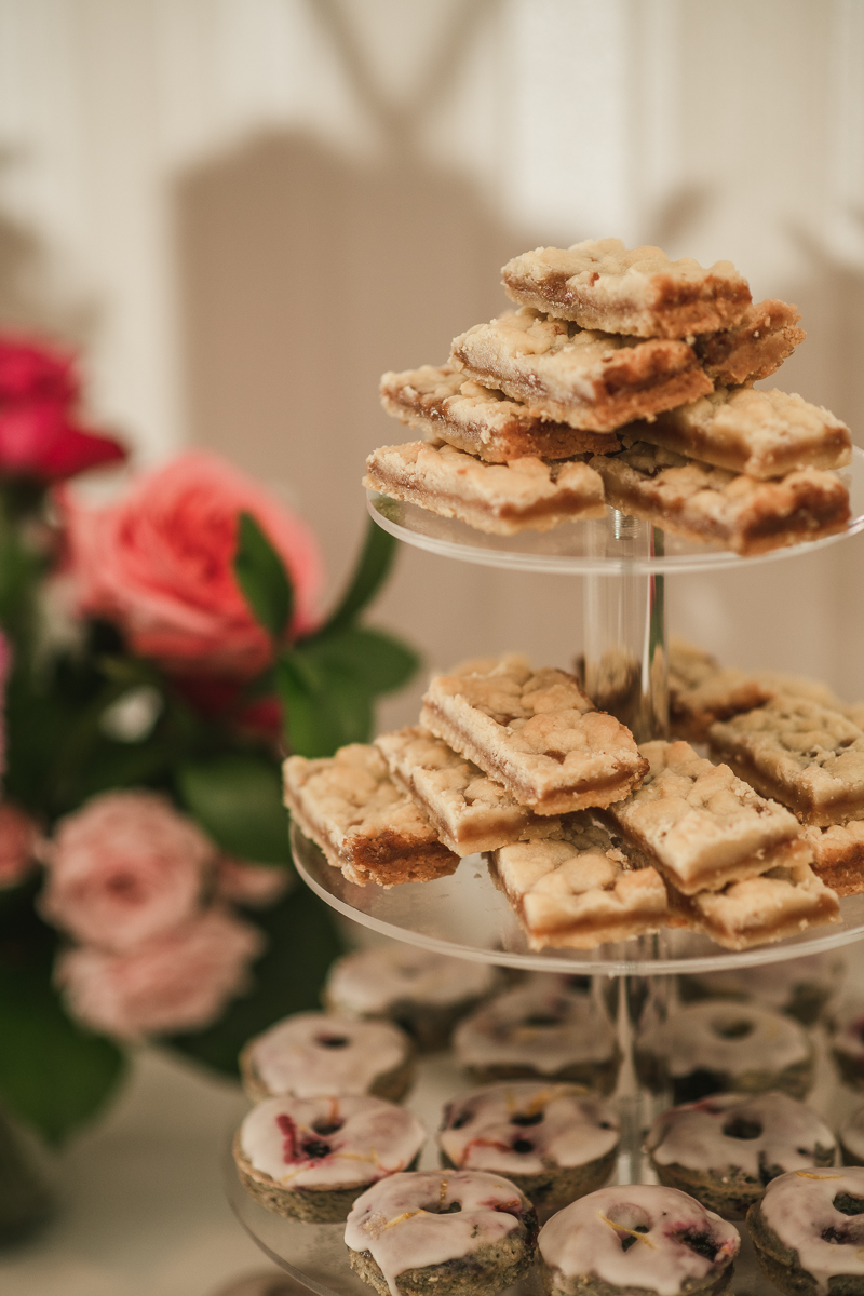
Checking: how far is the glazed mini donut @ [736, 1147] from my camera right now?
56.4 centimetres
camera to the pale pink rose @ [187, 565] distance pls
69.2 centimetres
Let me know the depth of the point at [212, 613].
68.5 centimetres
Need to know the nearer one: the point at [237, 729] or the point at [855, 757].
the point at [855, 757]
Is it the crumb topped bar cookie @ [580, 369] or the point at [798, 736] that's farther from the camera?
the point at [798, 736]
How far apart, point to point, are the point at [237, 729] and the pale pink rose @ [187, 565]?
7.6 centimetres
